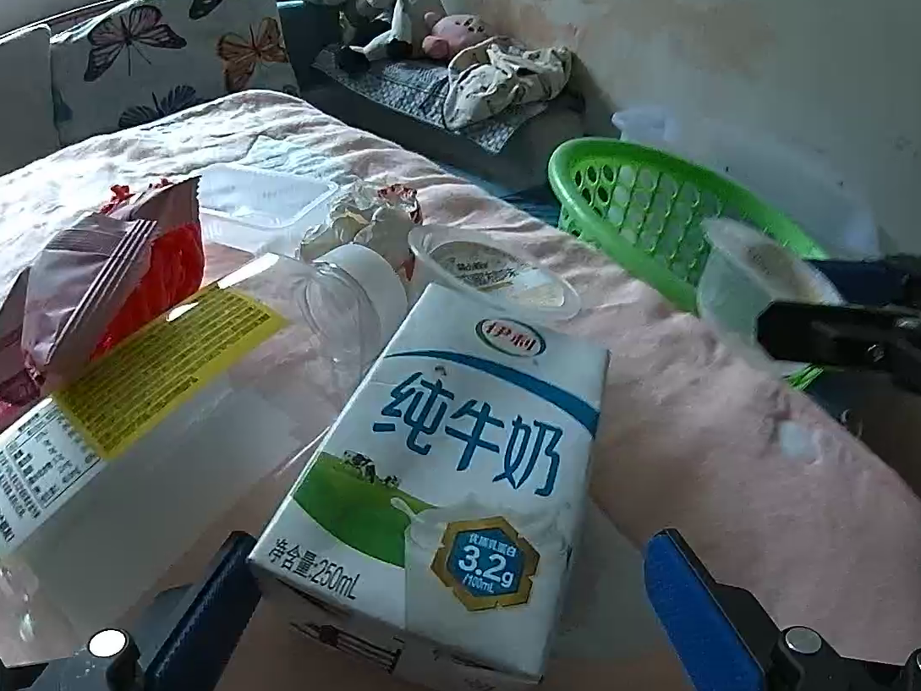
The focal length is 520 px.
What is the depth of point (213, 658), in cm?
7.9
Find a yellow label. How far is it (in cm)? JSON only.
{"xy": [153, 370], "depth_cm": 11.2}
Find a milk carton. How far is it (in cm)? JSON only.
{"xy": [420, 550], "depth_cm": 10.3}
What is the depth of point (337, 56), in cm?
106.8
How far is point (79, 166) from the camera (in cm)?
31.0
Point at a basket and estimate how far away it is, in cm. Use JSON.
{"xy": [637, 202], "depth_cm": 42.5}
